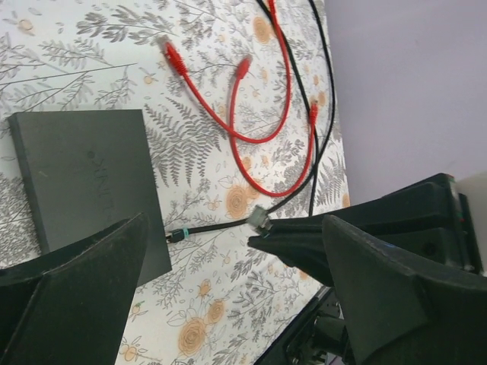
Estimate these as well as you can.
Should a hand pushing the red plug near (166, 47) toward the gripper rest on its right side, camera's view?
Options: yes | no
no

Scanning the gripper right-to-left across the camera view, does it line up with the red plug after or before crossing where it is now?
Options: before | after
after

